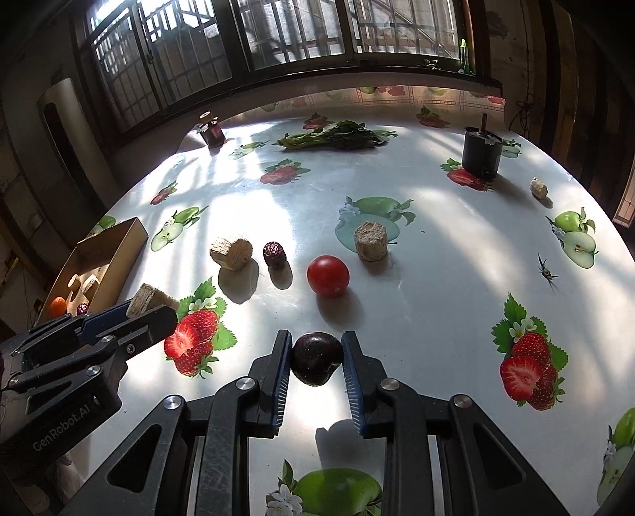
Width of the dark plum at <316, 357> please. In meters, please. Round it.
0.02 m
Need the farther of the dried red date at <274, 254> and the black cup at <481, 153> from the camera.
the black cup
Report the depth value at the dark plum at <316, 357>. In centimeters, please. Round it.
11 cm
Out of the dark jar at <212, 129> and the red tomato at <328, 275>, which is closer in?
the red tomato
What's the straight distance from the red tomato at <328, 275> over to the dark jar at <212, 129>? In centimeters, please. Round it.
60 cm
